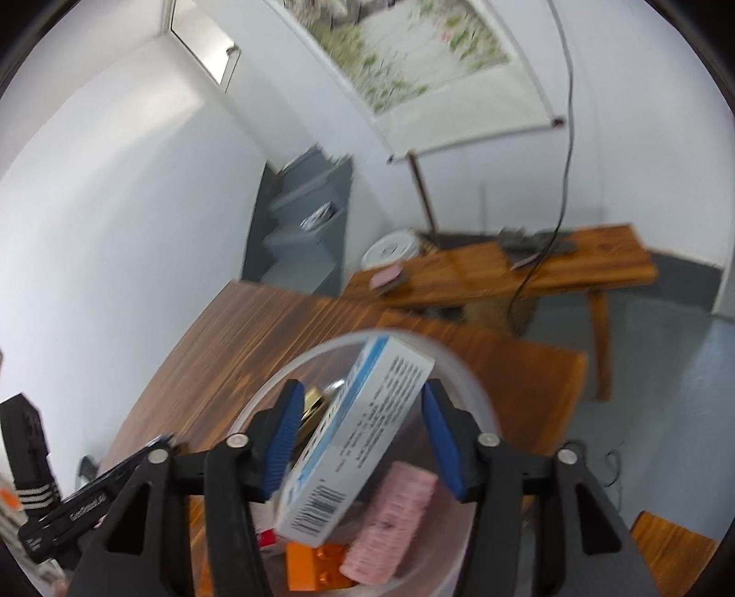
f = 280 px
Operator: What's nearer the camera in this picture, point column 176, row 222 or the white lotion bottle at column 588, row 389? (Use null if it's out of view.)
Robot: null
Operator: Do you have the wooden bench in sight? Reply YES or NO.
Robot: YES.
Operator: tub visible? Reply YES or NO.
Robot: YES.
